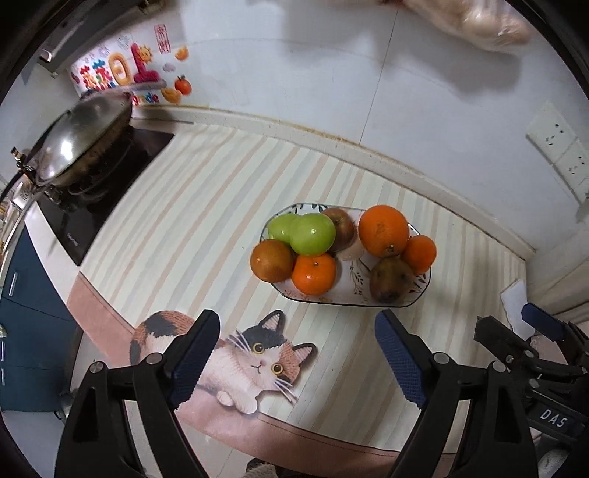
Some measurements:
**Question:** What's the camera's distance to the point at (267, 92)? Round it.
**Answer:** ~37 cm

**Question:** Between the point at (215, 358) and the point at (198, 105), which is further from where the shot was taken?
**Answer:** the point at (198, 105)

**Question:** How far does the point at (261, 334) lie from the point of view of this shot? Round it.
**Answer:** ~30 cm

